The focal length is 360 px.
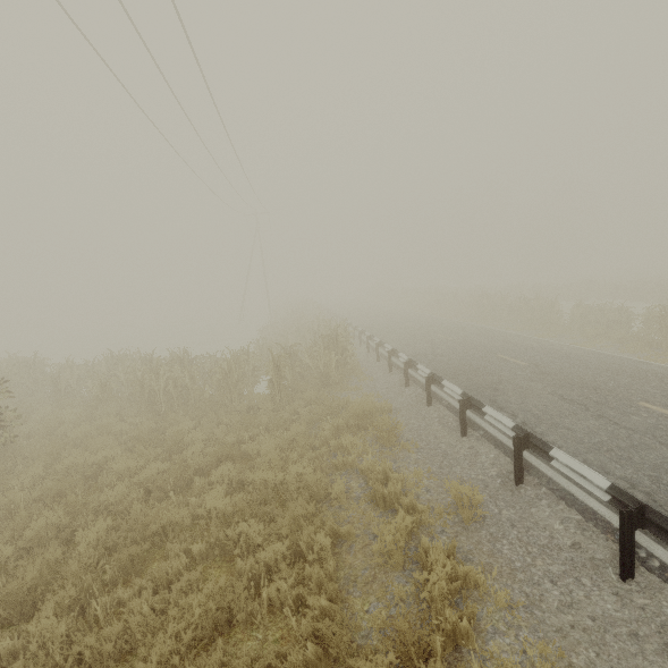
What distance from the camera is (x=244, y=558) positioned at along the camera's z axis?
4898 mm

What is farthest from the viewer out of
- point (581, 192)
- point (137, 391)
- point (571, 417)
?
point (581, 192)

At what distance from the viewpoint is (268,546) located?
5.23 metres

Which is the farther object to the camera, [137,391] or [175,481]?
[137,391]

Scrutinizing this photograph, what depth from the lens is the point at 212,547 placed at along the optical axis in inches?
217

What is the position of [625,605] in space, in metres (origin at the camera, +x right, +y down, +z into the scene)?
(3.15, 2.93, 3.96)

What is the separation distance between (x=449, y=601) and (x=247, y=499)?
140 inches

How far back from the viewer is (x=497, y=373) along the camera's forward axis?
1177 cm

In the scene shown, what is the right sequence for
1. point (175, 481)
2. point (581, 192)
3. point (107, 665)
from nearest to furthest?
point (107, 665) < point (175, 481) < point (581, 192)

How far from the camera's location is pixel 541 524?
528cm

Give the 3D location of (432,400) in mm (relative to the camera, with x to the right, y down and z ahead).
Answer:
(2867, 1933, 10543)

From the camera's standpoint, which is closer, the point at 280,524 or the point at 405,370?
the point at 280,524

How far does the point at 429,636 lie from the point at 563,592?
5.93 feet

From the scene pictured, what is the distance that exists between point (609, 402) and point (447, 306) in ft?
85.3

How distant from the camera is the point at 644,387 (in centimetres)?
935

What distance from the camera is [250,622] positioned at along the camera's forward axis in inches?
175

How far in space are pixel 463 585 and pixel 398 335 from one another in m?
17.1

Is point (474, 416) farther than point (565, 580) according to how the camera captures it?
Yes

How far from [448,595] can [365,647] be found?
3.50ft

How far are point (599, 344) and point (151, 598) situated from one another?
17579mm

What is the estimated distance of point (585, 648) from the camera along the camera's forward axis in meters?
3.58
